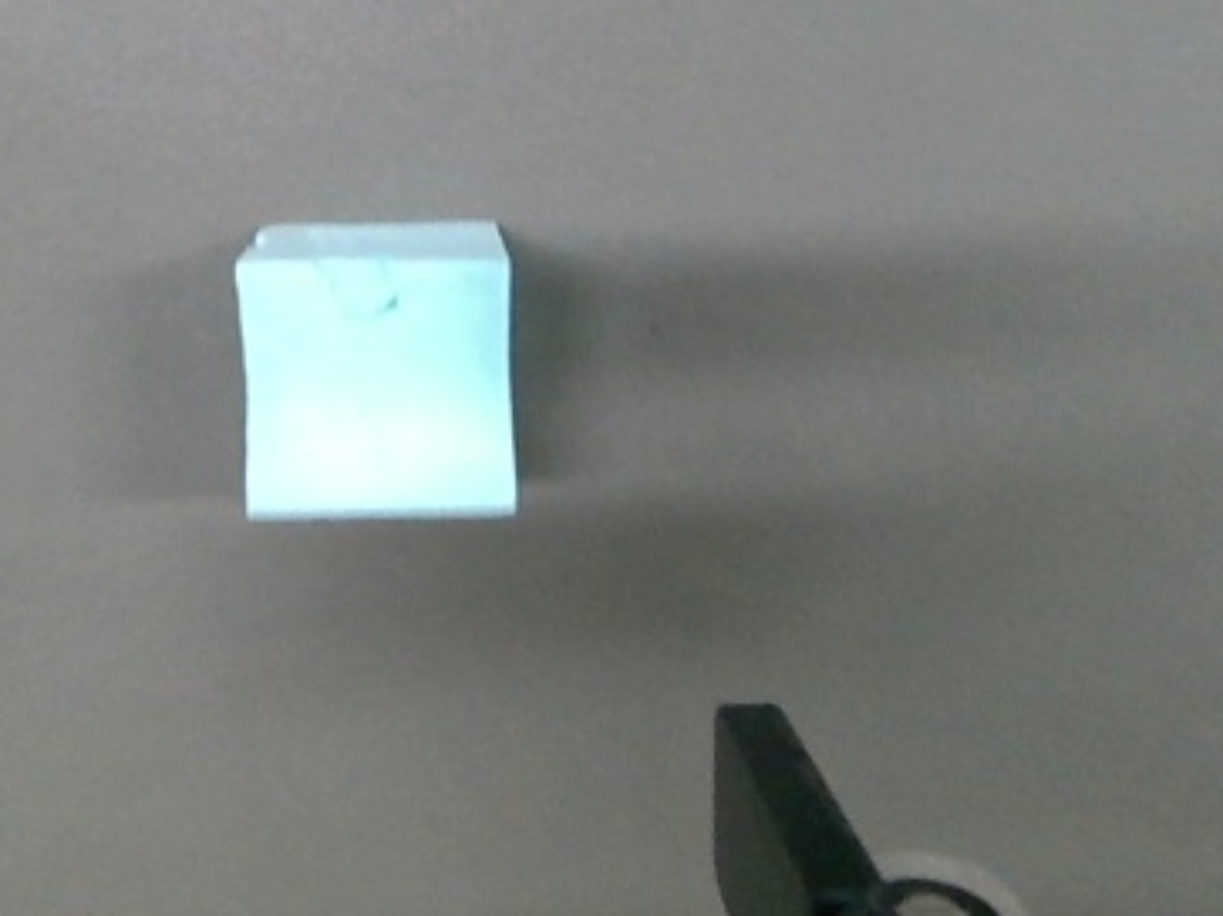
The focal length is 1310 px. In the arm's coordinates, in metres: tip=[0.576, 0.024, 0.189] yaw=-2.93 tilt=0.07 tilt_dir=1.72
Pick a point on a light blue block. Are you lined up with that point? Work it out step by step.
Light blue block: pixel (368, 321)
Going straight down, the gripper lands at: (377, 487)
Error right in the image: about -0.001 m
Error up in the image: about 0.037 m
Image right, in the arm's axes = (cos(yaw), sin(yaw)) = (cos(-2.93), sin(-2.93)) = (-0.978, -0.210)
Image up, in the arm's axes = (-sin(yaw), cos(yaw)) = (0.210, -0.978)
Move = error right * image right + error up * image up = -0.001 * (-0.978, -0.210) + 0.037 * (0.210, -0.978) = (0.009, -0.036) m
Goal = tip + move = (0.576, 0.024) + (0.009, -0.036) = (0.585, -0.012) m
Length of the move = sqrt(0.009^2 + (-0.036)^2) = 0.037 m
Lined up (within 0.02 m)? 0.037 >= 0.02, so no
